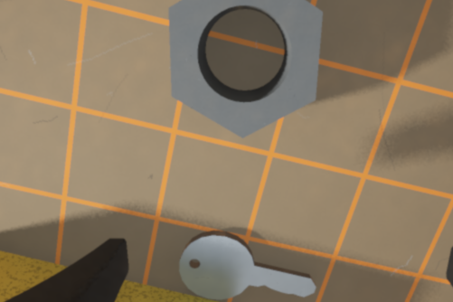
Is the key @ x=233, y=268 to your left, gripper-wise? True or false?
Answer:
true
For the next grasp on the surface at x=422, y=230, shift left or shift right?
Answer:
The answer is right.
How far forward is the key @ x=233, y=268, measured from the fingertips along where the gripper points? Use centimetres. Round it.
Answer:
3 centimetres.
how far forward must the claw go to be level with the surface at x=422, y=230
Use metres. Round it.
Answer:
Estimated 0.04 metres.
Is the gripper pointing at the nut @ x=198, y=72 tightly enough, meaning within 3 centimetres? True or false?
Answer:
false
